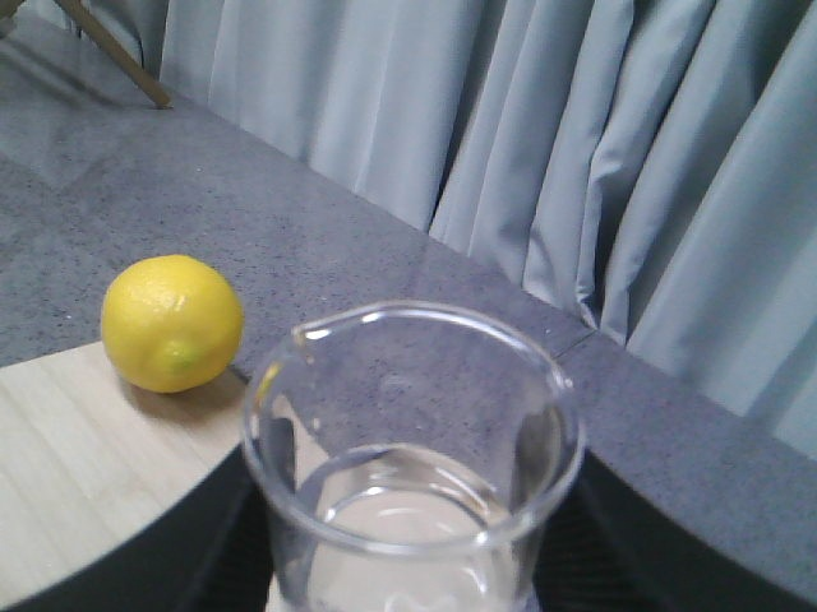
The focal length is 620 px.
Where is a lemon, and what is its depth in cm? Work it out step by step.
Location: (171, 318)
Edges: (172, 255), (172, 392)
Size in pixels = 392 − 255 = 137 px
Actual size ≈ 6.8 cm
Depth = focal length × actual size ÷ size in pixels = 620 × 6.8 ÷ 137 = 30.8 cm
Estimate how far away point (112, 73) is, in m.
0.853
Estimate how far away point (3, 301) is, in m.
0.383
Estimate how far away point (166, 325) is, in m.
0.284
